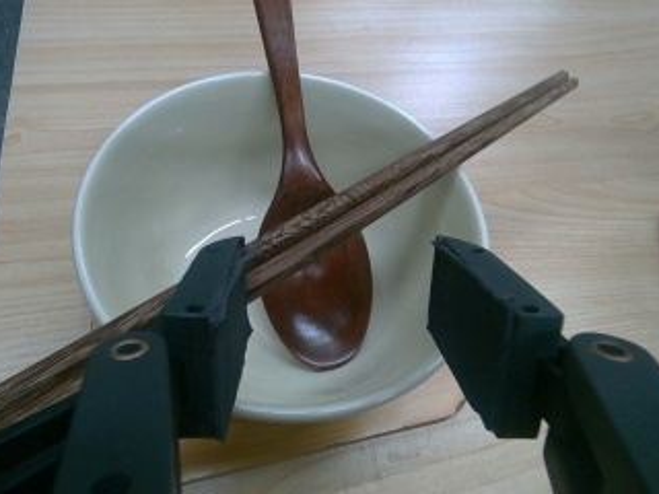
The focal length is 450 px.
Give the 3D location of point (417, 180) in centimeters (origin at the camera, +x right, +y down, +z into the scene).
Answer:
(2.6, -2.0, 13.9)

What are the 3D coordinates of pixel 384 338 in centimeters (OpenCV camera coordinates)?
(1.9, 3.2, 16.1)

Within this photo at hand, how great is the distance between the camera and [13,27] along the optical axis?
1.093 m

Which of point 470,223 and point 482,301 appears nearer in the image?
point 482,301

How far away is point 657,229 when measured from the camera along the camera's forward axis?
0.256 meters

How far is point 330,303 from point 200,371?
0.093 m

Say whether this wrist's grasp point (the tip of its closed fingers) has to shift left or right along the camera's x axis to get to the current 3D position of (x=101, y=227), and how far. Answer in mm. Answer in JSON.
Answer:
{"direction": "left", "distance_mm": 67}

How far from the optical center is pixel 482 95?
0.291 meters

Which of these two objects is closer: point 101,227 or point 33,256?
point 101,227

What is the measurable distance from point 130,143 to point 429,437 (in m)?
0.151

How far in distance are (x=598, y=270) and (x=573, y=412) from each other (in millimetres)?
193

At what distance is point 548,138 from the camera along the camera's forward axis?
280 millimetres

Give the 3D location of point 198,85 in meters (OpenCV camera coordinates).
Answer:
(-0.045, -0.056, 0.151)

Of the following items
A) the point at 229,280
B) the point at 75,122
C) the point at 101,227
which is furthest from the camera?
the point at 75,122

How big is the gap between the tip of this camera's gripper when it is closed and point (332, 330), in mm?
51

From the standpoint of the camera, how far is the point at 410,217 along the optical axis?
0.170 m

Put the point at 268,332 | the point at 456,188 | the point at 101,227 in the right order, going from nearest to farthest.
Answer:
the point at 101,227 < the point at 456,188 < the point at 268,332

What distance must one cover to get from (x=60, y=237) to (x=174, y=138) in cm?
7.8

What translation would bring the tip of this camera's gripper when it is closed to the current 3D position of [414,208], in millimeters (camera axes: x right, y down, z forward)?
(31, -21, 54)

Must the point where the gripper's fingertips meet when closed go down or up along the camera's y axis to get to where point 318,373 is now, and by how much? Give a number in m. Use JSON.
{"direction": "down", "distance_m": 0.038}

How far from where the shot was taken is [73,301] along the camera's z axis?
172 millimetres

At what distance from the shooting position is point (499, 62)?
31.4 cm

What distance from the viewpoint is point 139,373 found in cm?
6.0

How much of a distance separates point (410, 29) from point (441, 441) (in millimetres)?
268

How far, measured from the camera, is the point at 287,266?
0.099 metres

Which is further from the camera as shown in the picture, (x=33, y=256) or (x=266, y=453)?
(x=33, y=256)

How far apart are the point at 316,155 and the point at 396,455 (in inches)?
4.67
